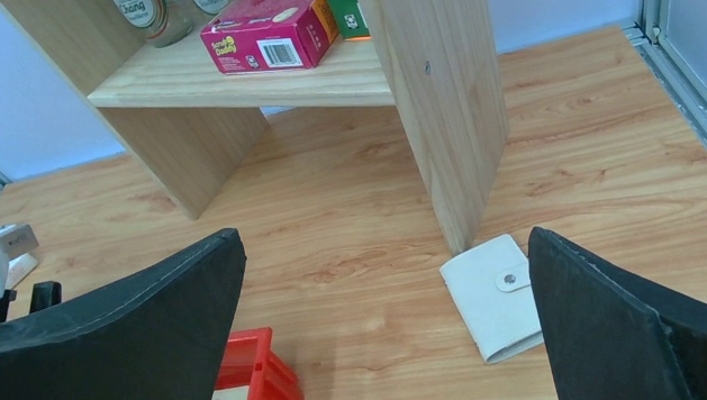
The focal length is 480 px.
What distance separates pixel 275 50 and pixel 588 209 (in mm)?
334

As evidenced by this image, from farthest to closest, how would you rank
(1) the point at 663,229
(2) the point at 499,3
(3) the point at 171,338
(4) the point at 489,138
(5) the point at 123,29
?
(2) the point at 499,3 > (5) the point at 123,29 > (4) the point at 489,138 > (1) the point at 663,229 > (3) the point at 171,338

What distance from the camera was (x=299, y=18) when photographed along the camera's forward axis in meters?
0.377

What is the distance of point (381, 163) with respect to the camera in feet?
2.041

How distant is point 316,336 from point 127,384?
0.407m

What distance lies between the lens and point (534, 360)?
39.1cm

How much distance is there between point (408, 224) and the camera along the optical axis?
53.7cm

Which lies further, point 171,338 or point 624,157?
point 624,157

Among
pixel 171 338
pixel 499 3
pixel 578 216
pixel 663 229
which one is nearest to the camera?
pixel 171 338

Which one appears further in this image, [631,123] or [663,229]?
[631,123]

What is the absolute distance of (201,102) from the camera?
1.472 feet

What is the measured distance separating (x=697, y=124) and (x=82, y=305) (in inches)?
24.30

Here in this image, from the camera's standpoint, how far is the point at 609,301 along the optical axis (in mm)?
92

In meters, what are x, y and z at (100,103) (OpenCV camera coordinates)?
(-0.269, -0.103, 0.528)

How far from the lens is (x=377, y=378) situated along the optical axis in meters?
0.431

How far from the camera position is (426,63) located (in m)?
0.350

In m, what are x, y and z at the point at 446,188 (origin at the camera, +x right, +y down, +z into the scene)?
(0.081, -0.010, 0.412)

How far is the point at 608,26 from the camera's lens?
653 mm

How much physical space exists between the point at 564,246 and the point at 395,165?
0.495 m

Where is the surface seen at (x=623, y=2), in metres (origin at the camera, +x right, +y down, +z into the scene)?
(0.390, -0.285, 0.658)

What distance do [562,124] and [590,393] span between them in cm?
51.3

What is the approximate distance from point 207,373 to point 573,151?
498 mm

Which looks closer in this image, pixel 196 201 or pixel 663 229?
pixel 663 229
